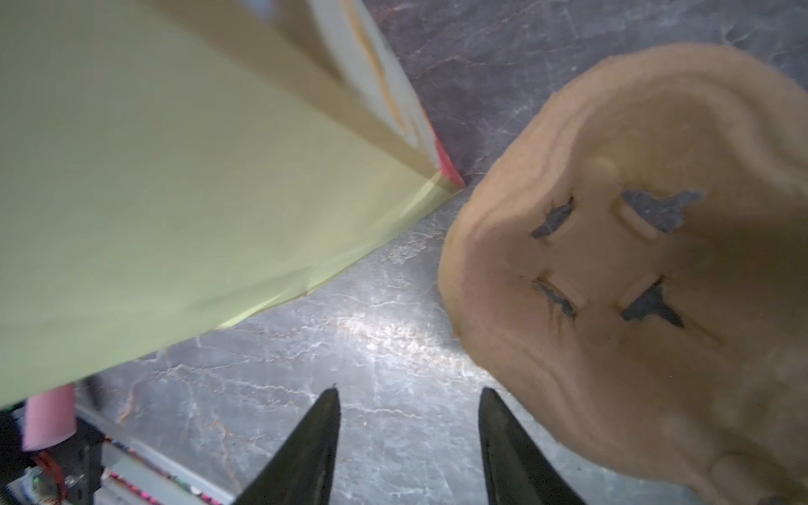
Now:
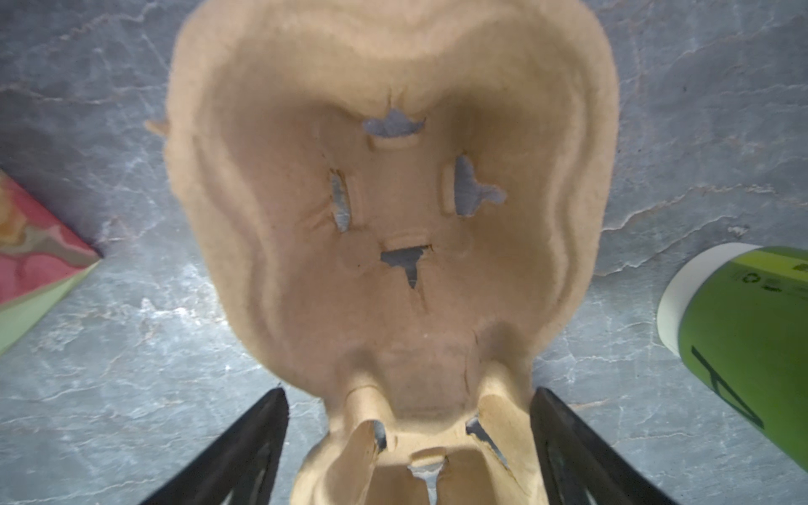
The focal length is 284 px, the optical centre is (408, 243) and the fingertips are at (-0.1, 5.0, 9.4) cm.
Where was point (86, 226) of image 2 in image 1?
[461, 162]
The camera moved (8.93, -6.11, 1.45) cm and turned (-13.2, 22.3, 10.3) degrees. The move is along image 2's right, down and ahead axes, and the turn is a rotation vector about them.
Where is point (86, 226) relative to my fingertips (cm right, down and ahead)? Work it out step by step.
In image 1: (461, 162)
Lens distortion: small
Without the rotation = (461, 162) rotated by (13.2, -22.3, -10.3) degrees = (325, 84)
Shift in x = 325 - 86 = 239 px
Pixels from centre = 325 - 408 = -83 px
Depth = (focal length × move right - pixels from centre × move ahead) / shift = (284 × 8.93 - (-83) × 1.45) / 239 = (2536.12 - (-120.35)) / 239 = 2656.47 / 239 = 11.1 cm
Right of the camera = (x - centre x) × depth / focal length = (86 - 408) × 11.1 / 284 = -12.6 cm
Down from the camera = (y - centre y) × depth / focal length = (226 - 243) × 11.1 / 284 = -0.7 cm
From the fingertips = (right, down, depth) - fingertips = (-12.6, -0.7, 11.1) - (-0.1, 5.0, 9.4) = (-12.5, -5.7, 1.7) cm
Between the fingers? no
